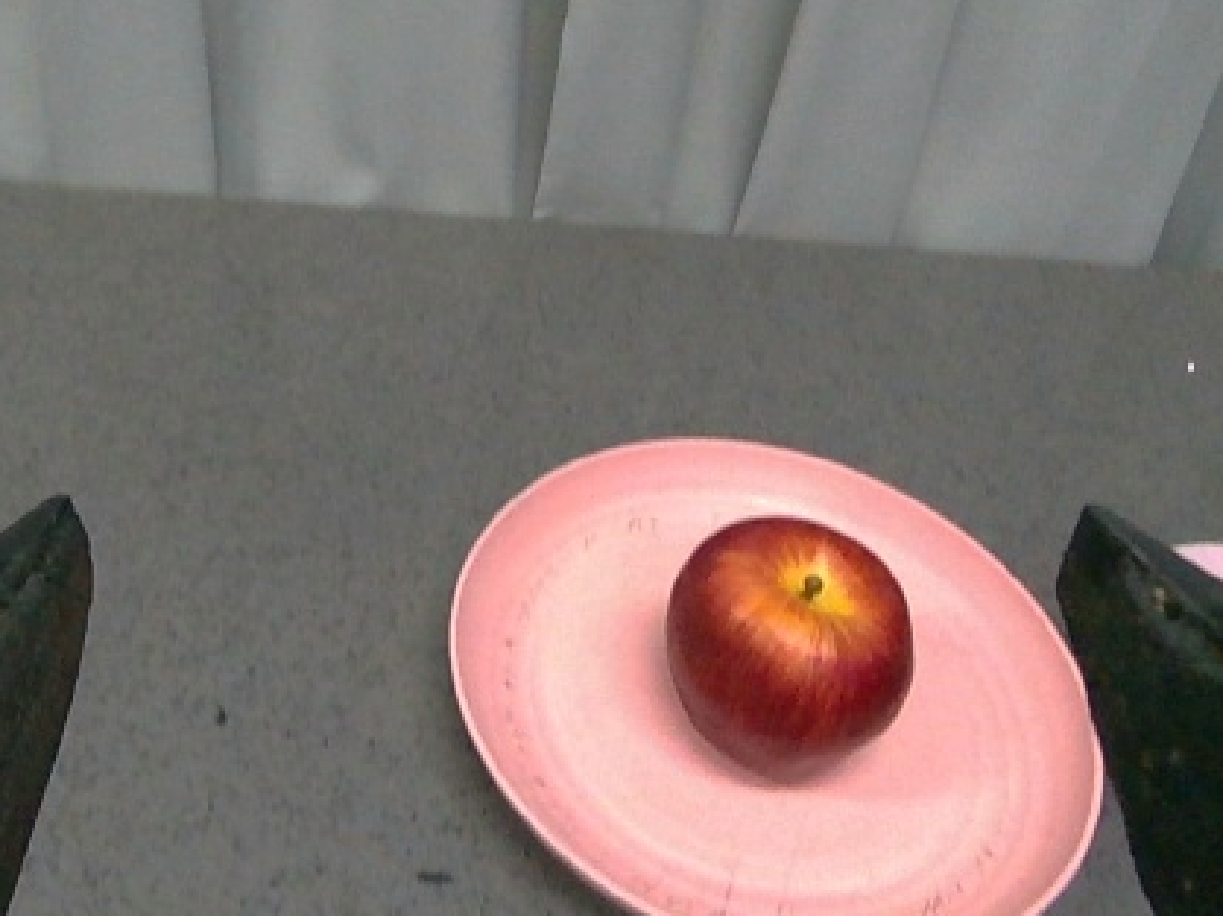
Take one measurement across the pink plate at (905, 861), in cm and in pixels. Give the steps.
Actual span: about 22.1 cm
Opposite edges: (473, 556), (1080, 860)
Span in pixels = sqrt((1080 - 473)^2 + (860 - 556)^2) = 679 px
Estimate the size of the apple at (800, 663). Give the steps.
Actual span: about 7.9 cm
Opposite edges: (731, 526), (845, 753)
Span in pixels = sqrt((845 - 731)^2 + (753 - 526)^2) = 254 px
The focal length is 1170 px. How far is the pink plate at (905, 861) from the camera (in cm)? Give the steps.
Distance = focal length * actual span / span in pixels = 1170 * 22.1 / 679 = 38.1 cm
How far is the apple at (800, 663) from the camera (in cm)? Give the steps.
Distance = focal length * actual span / span in pixels = 1170 * 7.9 / 254 = 36.4 cm
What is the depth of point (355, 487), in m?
0.520
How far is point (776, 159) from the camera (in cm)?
69.5
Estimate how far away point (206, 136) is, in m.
0.719
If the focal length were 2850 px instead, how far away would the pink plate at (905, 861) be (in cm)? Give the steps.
Distance = focal length * actual span / span in pixels = 2850 * 22.1 / 679 = 92.8 cm
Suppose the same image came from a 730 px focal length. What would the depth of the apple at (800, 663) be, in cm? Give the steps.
Distance = focal length * actual span / span in pixels = 730 * 7.9 / 254 = 22.7 cm
